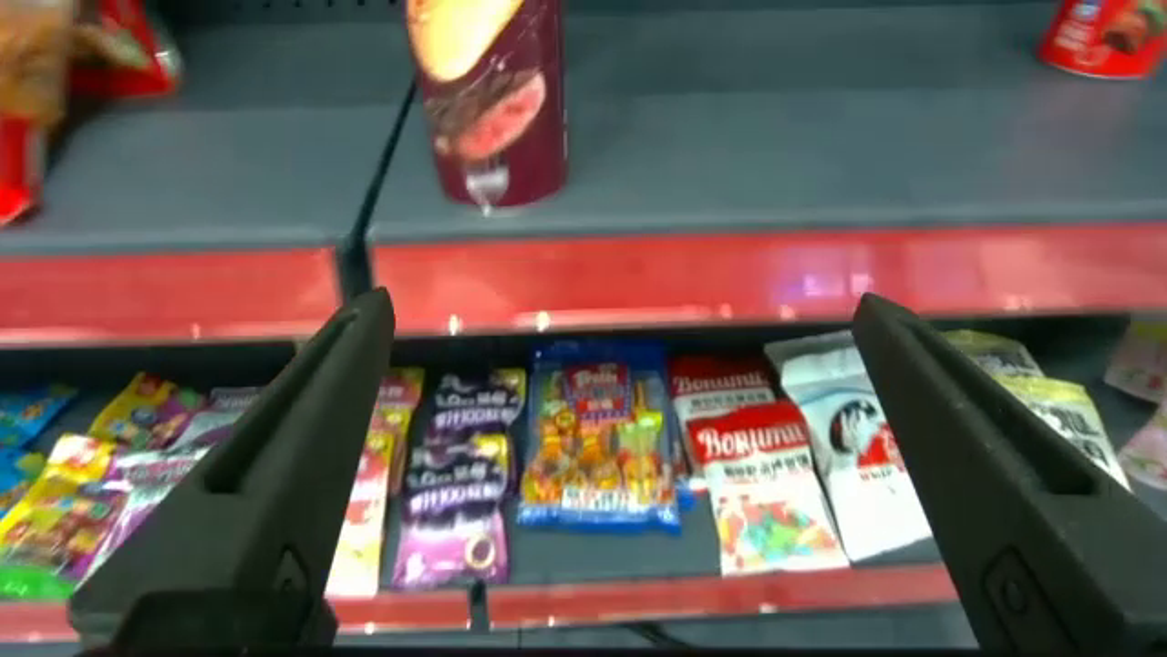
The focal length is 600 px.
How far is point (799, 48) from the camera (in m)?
0.424
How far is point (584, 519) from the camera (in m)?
0.585
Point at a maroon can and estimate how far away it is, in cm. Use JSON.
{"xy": [487, 42], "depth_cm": 22.9}
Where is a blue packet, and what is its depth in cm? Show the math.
Pixel: (597, 486)
Edge pixels: (529, 436), (671, 436)
Size in pixels = 671 - 529 = 142 px
Real size ≈ 15.3 cm
Depth = focal length * real size / size in pixels = 600 * 15.3 / 142 = 64.6 cm
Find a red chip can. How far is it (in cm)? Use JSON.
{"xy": [1104, 37], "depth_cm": 37.0}
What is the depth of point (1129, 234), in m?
0.273
